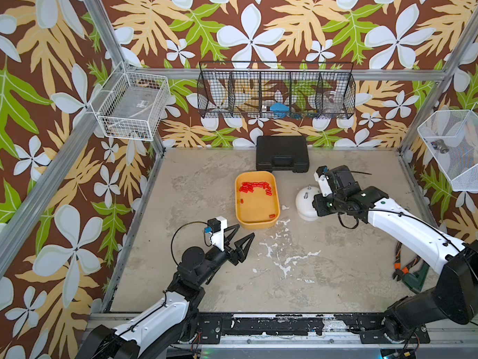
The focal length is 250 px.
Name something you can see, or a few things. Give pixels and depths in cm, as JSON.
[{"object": "red sleeve pile", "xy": [248, 186], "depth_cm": 108.1}, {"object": "black plastic tool case", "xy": [274, 152], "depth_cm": 116.2}, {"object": "white mesh basket", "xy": [474, 152], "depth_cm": 82.9}]
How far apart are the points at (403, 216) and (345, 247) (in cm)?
42.9
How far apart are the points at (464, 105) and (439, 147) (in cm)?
17.3
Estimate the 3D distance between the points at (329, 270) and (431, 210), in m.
0.555
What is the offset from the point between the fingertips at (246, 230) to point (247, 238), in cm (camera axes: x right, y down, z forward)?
0.8, 1.3, -5.1
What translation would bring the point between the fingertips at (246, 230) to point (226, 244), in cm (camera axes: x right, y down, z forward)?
-5.2, 2.9, -6.6
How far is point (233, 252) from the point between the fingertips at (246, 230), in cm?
10.3
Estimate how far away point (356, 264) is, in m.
0.889
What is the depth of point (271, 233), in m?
0.956
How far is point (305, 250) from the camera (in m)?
0.912
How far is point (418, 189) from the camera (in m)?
1.146
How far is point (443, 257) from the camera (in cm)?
44.8
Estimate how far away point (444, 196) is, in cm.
98.0
